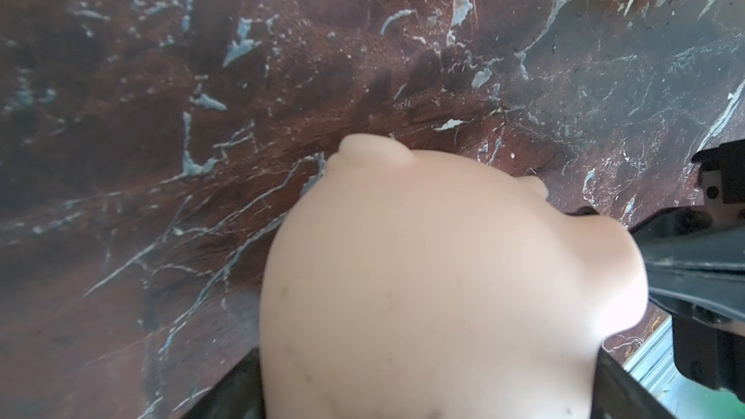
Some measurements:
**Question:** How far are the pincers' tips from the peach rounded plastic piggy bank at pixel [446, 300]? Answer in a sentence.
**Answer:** Measured at the fingertips, my distance to the peach rounded plastic piggy bank at pixel [446, 300] is 0.035 meters.

